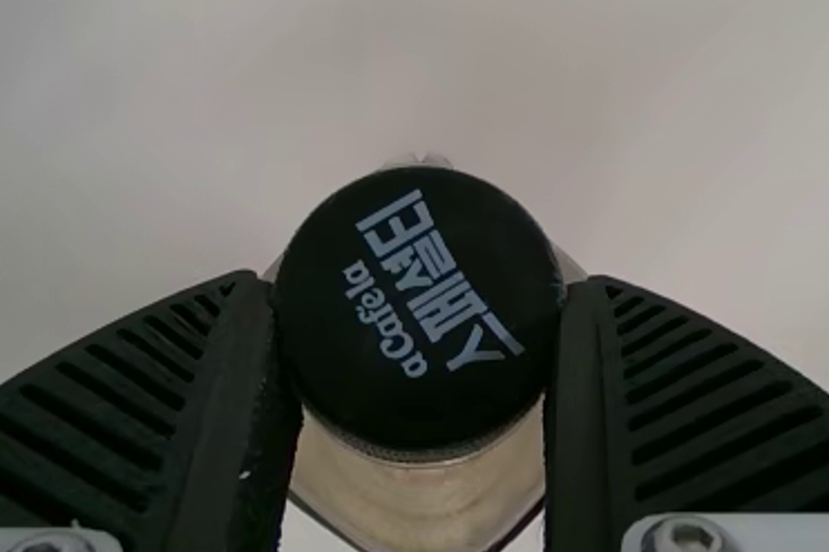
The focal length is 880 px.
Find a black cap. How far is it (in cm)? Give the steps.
Pixel: (418, 280)
Edges: (420, 166), (420, 457)
Size in pixels = 457 - 166 = 291 px
Physical size ≈ 4.1 cm
Depth = focal length * physical size / size in pixels = 880 * 4.1 / 291 = 12.4 cm
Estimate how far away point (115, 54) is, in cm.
36.5
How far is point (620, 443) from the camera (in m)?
0.090
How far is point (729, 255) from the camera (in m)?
0.365
